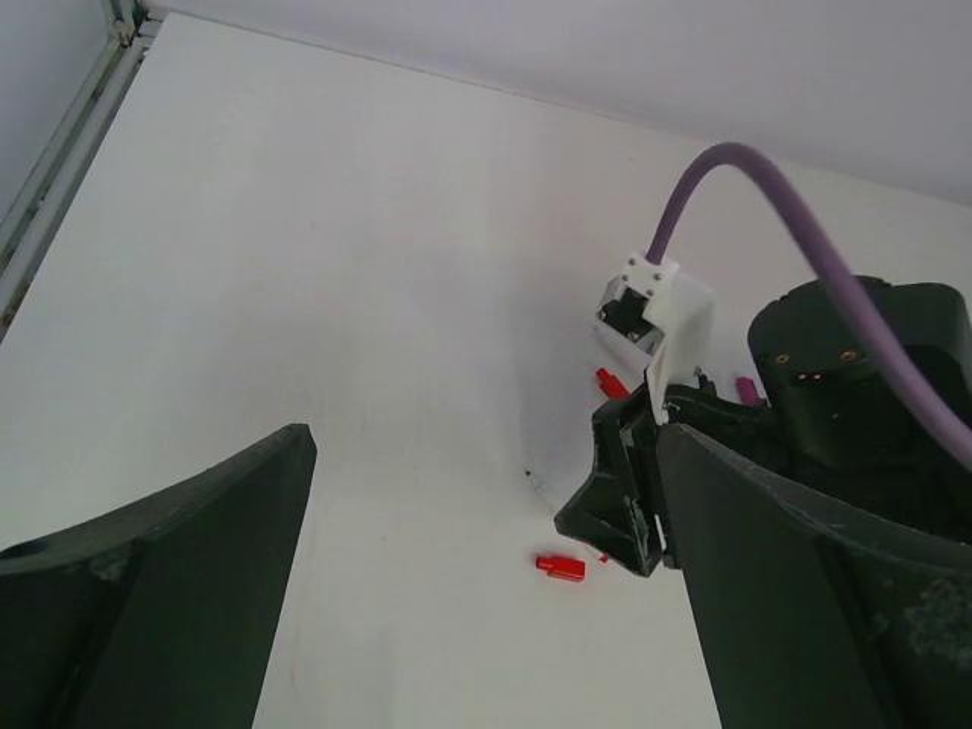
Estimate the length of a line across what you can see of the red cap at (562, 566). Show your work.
True size ≈ 3.6 cm
Edge pixels: (536, 561), (585, 572)
Apparent size = √((585 - 536)² + (572 - 561)²) = 50 px
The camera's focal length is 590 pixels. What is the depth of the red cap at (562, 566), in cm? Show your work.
Distance from the camera = focal length · true size / apparent size = 590 · 3.6 / 50 = 42.5 cm
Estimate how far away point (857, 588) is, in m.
0.069
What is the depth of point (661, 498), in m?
0.306
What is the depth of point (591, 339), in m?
0.532
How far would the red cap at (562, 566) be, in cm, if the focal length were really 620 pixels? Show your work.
Distance from the camera = focal length · true size / apparent size = 620 · 3.6 / 50 = 44.6 cm
